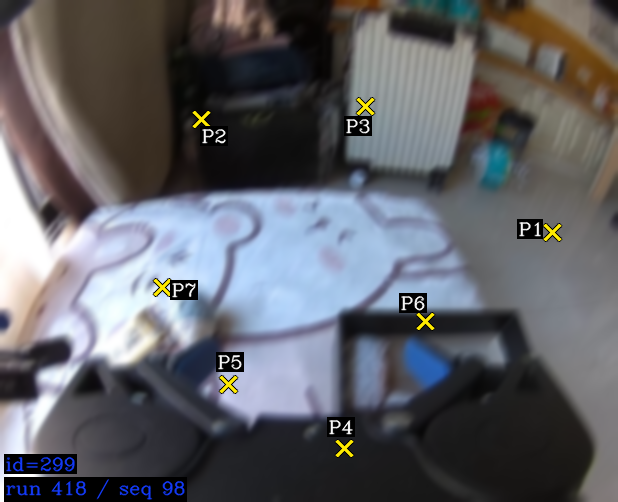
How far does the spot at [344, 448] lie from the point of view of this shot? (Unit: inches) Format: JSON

{"answer_in": 1.9}

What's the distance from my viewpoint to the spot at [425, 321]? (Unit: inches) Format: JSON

{"answer_in": 10.3}

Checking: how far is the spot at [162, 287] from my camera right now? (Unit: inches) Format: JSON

{"answer_in": 13.8}

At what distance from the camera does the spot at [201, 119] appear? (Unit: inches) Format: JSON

{"answer_in": 26.6}

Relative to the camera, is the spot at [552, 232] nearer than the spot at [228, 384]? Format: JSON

{"answer": false}

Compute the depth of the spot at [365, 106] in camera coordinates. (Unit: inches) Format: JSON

{"answer_in": 27.2}

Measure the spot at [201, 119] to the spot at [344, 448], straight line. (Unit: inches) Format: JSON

{"answer_in": 32.8}

